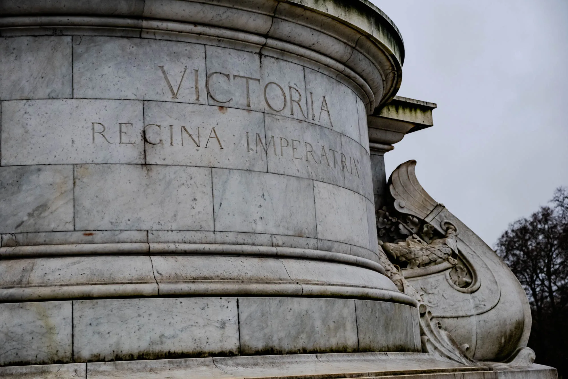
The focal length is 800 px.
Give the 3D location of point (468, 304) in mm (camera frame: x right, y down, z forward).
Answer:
(2831, 1762, 12242)

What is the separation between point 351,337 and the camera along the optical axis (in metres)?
8.80

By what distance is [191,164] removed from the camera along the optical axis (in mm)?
8594

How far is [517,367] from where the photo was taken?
38.6 ft

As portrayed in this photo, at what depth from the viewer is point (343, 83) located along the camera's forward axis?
421 inches

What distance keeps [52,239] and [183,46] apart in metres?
2.62

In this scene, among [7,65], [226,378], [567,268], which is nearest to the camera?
[226,378]

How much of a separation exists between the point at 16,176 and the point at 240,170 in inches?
92.9

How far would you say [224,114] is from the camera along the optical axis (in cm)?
898

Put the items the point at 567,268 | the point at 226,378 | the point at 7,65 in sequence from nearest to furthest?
the point at 226,378 < the point at 7,65 < the point at 567,268

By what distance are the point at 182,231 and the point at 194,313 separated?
99 cm

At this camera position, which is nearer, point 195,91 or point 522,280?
point 195,91

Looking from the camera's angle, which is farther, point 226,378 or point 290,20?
point 290,20

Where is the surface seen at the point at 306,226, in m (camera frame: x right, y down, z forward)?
(0.27, 0.43, 9.27)

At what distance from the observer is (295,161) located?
30.7 ft

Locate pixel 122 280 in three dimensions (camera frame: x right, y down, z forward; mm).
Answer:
(-1561, 876, 7723)

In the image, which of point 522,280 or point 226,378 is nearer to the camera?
point 226,378

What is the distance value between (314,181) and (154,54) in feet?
7.76

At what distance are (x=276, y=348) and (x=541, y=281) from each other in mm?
29196

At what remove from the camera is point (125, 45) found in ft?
28.8

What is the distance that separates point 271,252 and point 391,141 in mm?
5803

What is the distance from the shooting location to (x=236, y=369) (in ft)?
24.8

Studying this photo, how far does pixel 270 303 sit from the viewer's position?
8141 millimetres
